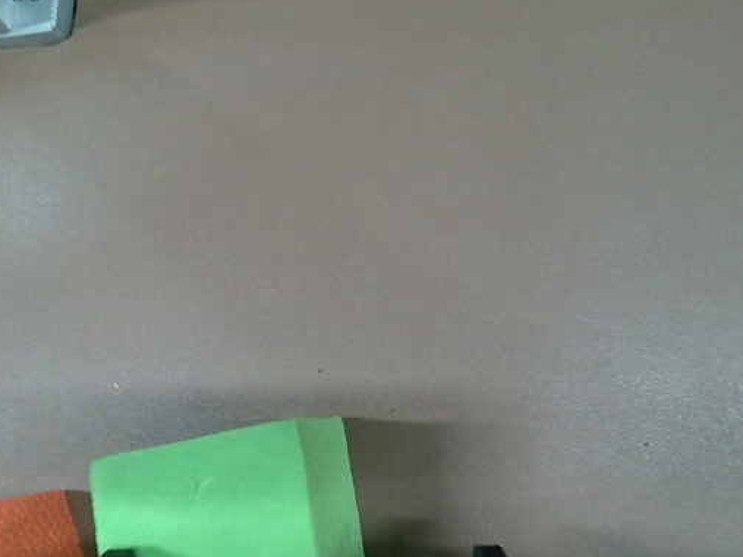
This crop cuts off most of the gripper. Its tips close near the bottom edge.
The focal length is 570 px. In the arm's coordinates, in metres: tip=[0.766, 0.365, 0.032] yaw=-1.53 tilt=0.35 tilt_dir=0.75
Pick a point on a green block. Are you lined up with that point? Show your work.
Green block: at (232, 553)
Where the gripper would land: (307, 556)
Offset right in the picture: about -0.011 m
Offset up in the picture: about 0.005 m
Picture right, in the arm's axes = (cos(yaw), sin(yaw)) = (cos(-1.53), sin(-1.53)) = (0.041, -0.999)
Picture up, in the arm's axes = (-sin(yaw), cos(yaw)) = (0.999, 0.041)
Move = offset right * picture right + offset up * picture up = -0.011 * (0.041, -0.999) + 0.005 * (0.999, 0.041) = (0.005, 0.011) m
Goal = tip + move = (0.766, 0.365) + (0.005, 0.011) = (0.771, 0.376) m
Length of the move = sqrt(0.005^2 + 0.011^2) = 0.012 m
Lined up (within 0.02 m)? 0.012 < 0.02, so yes
